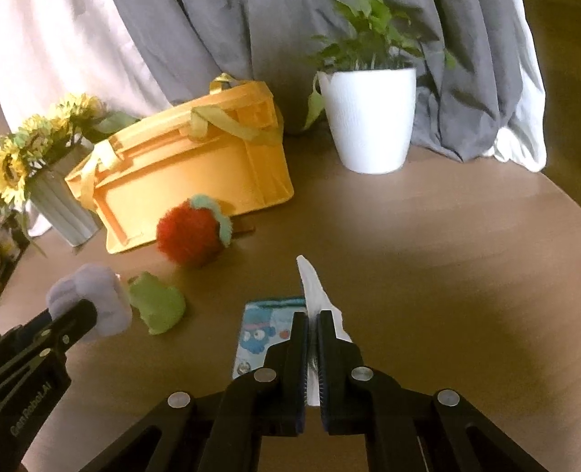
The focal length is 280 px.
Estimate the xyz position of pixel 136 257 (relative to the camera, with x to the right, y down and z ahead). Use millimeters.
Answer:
(-217, 28, 351)

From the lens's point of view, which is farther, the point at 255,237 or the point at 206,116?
the point at 255,237

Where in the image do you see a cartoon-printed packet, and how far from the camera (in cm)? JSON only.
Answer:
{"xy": [261, 332], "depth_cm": 19.9}

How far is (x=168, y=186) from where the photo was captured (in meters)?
0.323

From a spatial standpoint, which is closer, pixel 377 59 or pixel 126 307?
pixel 126 307

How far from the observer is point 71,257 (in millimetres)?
403

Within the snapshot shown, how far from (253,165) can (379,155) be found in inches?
6.96

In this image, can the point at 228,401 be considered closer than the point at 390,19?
Yes

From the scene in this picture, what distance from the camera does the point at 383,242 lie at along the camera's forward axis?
0.930ft

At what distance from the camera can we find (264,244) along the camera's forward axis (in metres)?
0.318

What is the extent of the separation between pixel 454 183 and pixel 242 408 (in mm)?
386

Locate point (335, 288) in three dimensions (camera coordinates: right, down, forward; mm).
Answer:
(41, 48, 252)

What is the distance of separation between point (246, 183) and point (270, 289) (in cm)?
14.5

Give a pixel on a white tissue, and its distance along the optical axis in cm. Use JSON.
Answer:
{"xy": [314, 291], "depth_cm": 13.3}

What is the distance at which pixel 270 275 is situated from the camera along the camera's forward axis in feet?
0.918

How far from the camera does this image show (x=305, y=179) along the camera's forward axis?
410 millimetres

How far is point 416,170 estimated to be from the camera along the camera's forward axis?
381 millimetres

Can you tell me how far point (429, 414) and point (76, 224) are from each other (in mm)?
558

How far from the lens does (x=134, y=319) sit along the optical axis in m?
0.267
